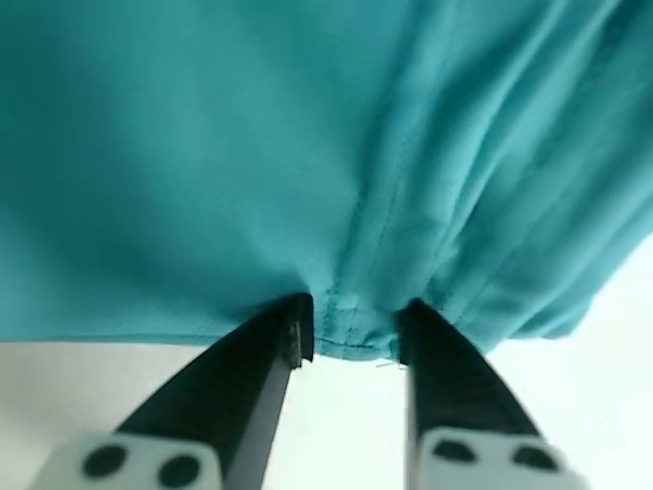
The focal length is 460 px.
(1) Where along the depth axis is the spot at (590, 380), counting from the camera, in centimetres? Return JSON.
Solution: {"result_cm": 15}
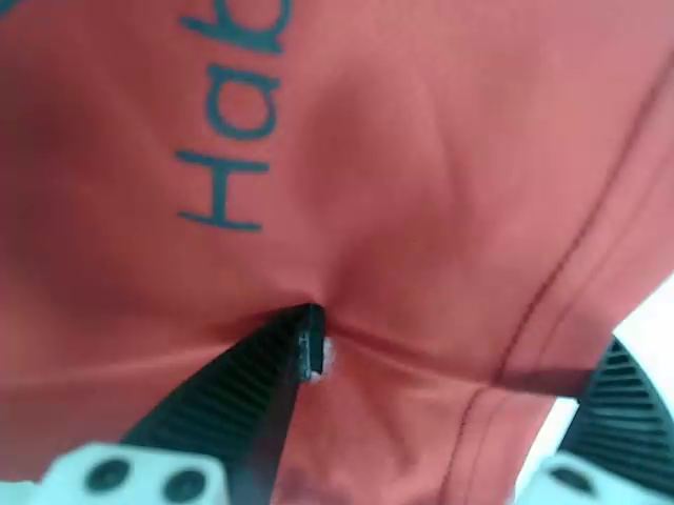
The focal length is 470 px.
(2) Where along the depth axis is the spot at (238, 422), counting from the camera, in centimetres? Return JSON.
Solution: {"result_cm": 9}
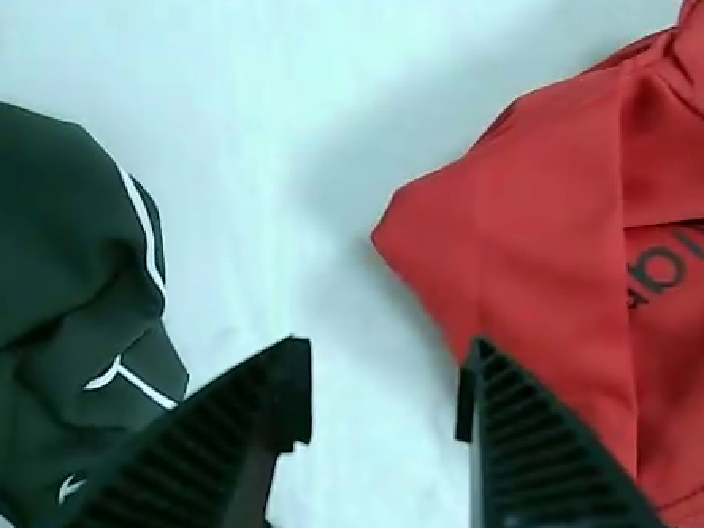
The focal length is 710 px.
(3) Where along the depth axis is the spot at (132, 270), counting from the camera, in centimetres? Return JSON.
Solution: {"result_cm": 24}
